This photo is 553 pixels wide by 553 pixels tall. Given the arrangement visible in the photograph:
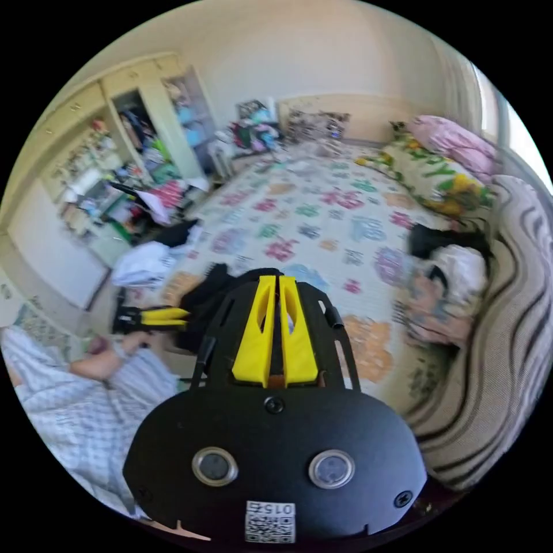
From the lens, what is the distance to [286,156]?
1176 mm

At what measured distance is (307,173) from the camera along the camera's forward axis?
939 mm

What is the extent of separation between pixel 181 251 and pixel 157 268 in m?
0.147

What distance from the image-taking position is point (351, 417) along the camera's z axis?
39 millimetres

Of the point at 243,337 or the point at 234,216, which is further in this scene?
the point at 234,216

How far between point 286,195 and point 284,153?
80.4 cm

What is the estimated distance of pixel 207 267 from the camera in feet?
1.953

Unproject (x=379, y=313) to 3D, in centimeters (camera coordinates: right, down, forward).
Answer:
(27.6, 8.4, 37.3)

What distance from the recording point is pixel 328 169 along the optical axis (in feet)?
3.065

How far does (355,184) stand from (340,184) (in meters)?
0.083

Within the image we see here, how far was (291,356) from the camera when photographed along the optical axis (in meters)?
0.065

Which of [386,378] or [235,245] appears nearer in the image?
[386,378]

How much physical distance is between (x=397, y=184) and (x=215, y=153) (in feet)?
6.960

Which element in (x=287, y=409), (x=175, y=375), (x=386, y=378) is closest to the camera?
(x=287, y=409)

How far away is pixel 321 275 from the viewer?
1.553 feet

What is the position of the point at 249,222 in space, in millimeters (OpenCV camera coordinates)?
(-124, -269, 706)

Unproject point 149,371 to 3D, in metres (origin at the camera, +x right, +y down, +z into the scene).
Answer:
(-0.361, 0.257, 0.332)

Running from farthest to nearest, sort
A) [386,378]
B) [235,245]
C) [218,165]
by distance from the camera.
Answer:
1. [218,165]
2. [235,245]
3. [386,378]

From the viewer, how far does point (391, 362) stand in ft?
0.991

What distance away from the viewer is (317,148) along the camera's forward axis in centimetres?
110.9

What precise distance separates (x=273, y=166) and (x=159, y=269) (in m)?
1.166

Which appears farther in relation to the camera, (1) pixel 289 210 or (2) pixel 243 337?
(1) pixel 289 210

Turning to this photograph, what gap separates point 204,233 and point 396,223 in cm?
88.3
